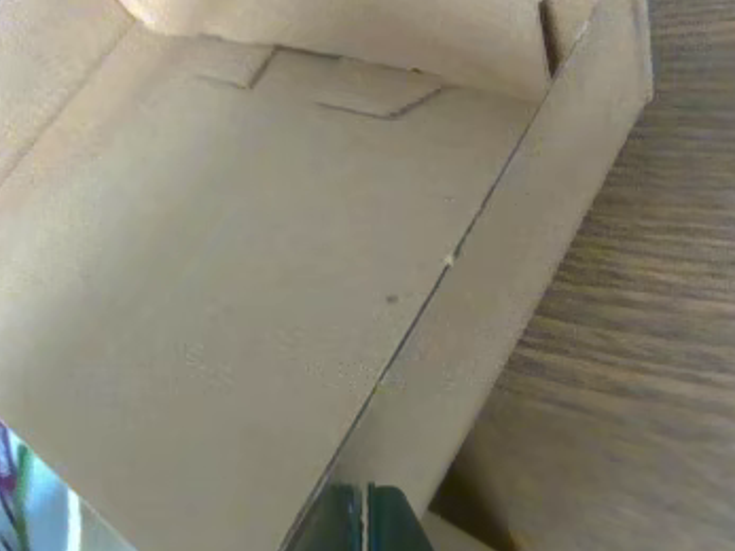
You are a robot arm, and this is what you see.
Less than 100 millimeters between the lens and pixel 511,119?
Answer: no
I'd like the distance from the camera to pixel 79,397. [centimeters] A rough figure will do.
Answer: 18 centimeters
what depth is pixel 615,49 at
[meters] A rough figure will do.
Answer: 0.14 meters
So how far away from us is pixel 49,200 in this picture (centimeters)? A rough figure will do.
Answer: 23 centimeters
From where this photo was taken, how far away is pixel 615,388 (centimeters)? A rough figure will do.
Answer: 19 centimeters
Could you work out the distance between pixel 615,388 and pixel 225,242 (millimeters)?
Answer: 114 millimeters
